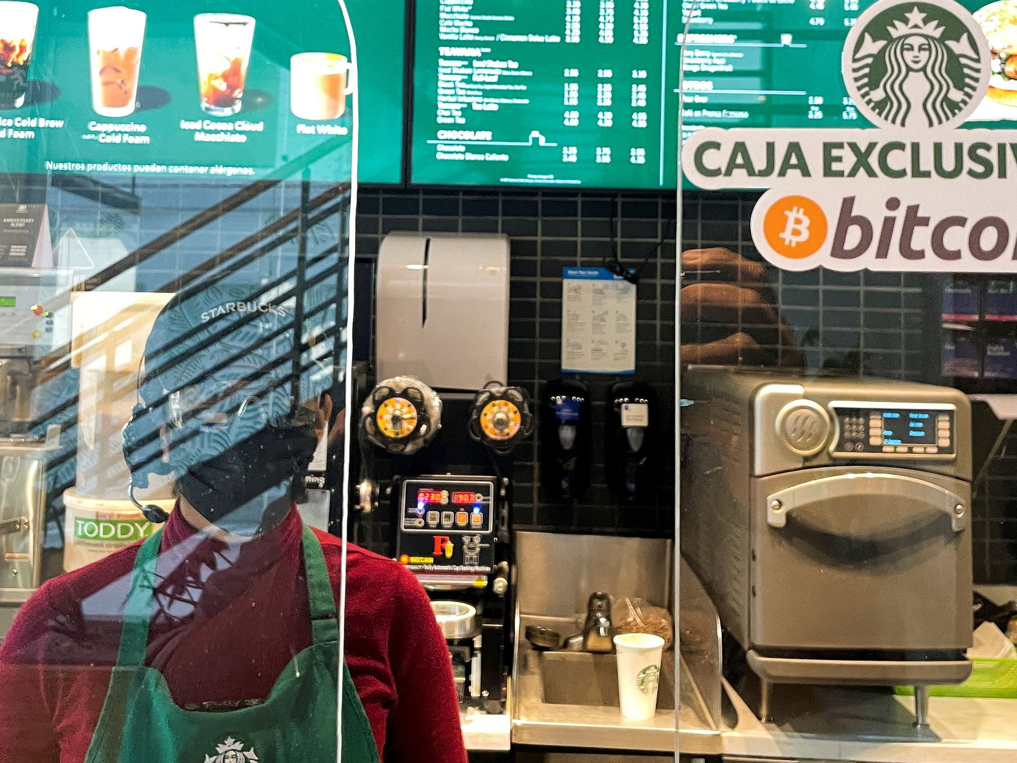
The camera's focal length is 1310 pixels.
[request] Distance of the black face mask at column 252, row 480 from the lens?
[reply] 168.5 cm from the camera.
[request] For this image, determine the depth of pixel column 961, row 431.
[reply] Maybe 202.6 cm.
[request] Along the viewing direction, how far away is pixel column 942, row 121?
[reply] Depth: 198.4 cm.
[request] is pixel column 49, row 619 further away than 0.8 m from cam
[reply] yep
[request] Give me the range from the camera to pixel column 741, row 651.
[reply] Somewhere near 217.0 cm.
